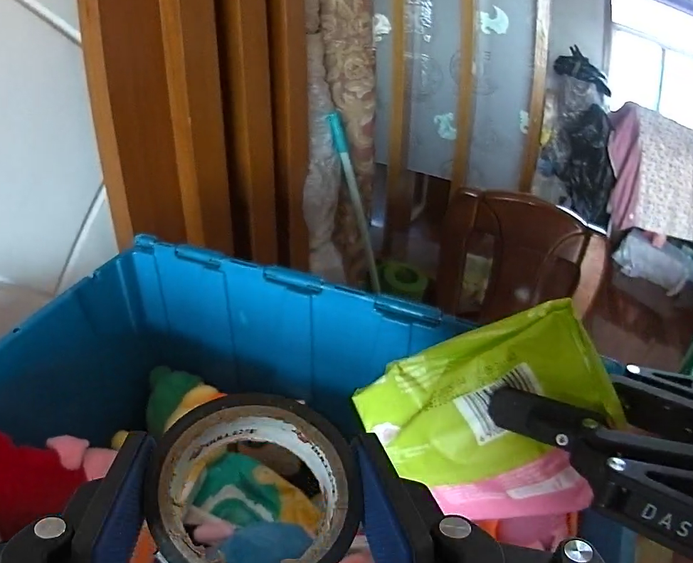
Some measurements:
Now determine: pixel (494, 332) or pixel (361, 354), which is farther from the camera? Answer: Pixel (361, 354)
Pixel (617, 171) and pixel (188, 291): which of them is farther from the lens? Answer: Pixel (617, 171)
What is the distance between the camera and pixel (455, 29)? Answer: Around 1.143 m
What's the spatial distance between pixel (188, 291) and pixel (361, 354)? Answer: Around 0.217 m
Pixel (405, 55) closer than pixel (620, 243)? Answer: Yes
how far away is pixel (455, 29) from pixel (494, 332) Answer: Around 1.265 m
